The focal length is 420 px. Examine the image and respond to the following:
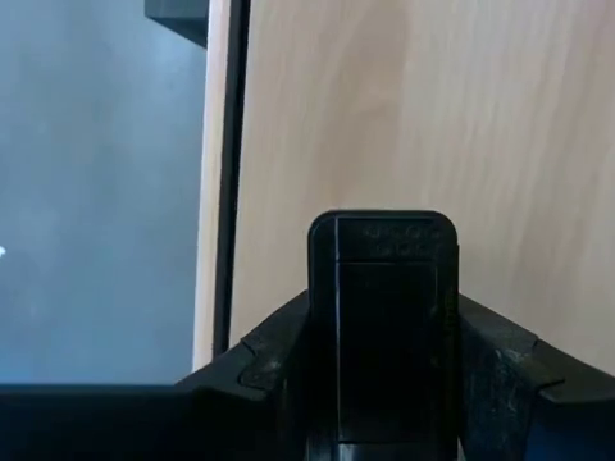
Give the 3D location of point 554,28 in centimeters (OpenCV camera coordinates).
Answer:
(9.7, -7.9, 15.4)

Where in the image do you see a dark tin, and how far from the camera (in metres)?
(385,325), 0.080 metres

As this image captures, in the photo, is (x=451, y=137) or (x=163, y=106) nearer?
(x=451, y=137)

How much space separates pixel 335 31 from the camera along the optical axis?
0.18 metres

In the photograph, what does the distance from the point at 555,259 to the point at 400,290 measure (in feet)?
0.40

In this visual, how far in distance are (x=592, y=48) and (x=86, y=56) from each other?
136.0 centimetres

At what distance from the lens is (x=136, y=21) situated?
1.16m

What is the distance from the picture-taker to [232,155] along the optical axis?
0.21 meters

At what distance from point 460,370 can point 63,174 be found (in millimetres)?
1436

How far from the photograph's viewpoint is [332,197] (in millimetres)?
189

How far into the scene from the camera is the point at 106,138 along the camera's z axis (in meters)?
1.23

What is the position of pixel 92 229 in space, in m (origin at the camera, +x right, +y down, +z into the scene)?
(-0.633, -0.002, 1.281)

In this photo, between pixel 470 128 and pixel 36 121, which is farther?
pixel 36 121

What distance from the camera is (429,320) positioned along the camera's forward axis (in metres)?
0.08

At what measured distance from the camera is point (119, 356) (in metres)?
1.31

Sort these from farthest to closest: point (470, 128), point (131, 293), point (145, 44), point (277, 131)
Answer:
point (131, 293) > point (145, 44) > point (277, 131) > point (470, 128)

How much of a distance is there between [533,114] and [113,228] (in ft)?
4.20

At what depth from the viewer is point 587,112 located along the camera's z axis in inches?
6.09
